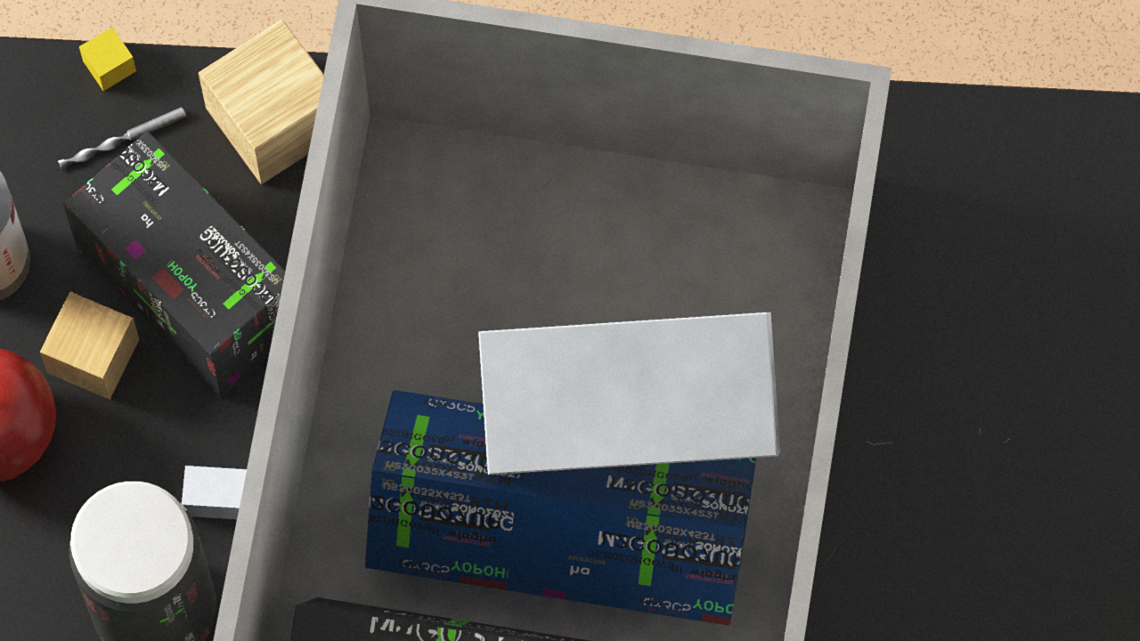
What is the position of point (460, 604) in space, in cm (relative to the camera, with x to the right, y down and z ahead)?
(-6.1, 15.7, 257.1)

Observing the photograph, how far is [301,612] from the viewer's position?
8.070ft

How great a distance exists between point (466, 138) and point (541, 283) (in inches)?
3.85

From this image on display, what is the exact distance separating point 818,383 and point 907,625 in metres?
0.15

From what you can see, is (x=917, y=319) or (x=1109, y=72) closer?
(x=917, y=319)

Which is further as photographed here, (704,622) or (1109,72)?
(1109,72)

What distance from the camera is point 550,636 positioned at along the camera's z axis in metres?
2.53

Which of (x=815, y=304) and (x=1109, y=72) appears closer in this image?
(x=815, y=304)

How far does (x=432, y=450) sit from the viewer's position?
2.51m

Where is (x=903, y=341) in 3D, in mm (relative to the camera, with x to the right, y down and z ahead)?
(188, 12, 2622)

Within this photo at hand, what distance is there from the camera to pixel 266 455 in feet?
7.95

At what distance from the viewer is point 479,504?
249.9cm

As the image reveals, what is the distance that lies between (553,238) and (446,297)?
0.07 metres

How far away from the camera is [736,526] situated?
2.48 meters

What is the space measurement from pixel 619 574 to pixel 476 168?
0.899 feet

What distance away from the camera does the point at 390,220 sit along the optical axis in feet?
8.67

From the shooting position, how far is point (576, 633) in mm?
2565
